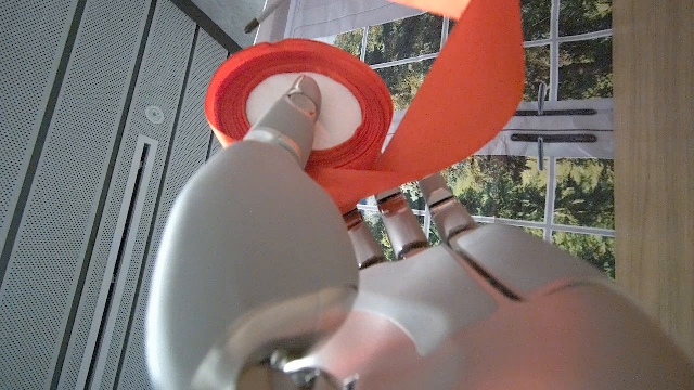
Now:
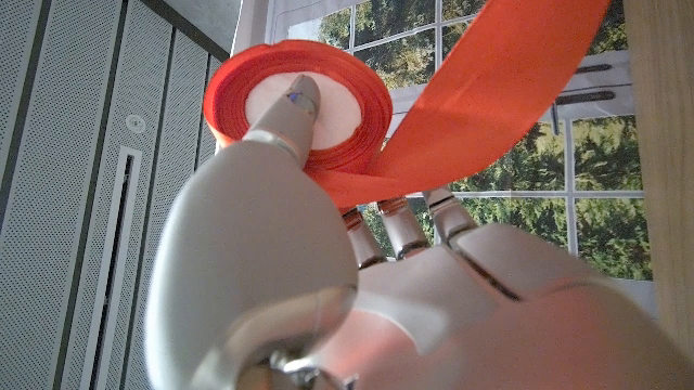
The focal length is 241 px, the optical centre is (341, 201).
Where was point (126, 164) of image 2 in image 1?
[142, 152]
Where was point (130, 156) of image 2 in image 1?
[147, 145]
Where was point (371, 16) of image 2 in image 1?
[381, 39]
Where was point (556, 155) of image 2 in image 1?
[539, 189]
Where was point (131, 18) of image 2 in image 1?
[159, 15]
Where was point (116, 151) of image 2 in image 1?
[134, 139]
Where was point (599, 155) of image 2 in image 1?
[577, 193]
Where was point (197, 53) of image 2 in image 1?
[218, 51]
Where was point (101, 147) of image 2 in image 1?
[121, 134]
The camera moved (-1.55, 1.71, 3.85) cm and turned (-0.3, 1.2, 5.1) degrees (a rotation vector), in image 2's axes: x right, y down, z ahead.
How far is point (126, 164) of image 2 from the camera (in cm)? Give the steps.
Match in image 1: (142, 152)
Lens distortion: small
Corrected for the turn = (142, 152) rotated by (0.3, -1.2, -5.1) degrees = (129, 168)
Shift in y = 168 - 164 = 4 px, too small to triangulate
Estimated depth ~ 105.3 cm
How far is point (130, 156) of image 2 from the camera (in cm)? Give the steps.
Match in image 1: (147, 145)
Lens distortion: small
Corrected for the turn = (147, 145) rotated by (0.3, -1.2, -5.1) degrees = (134, 161)
Shift in y = 161 - 156 = 5 px, too small to triangulate
Estimated depth ~ 106.7 cm
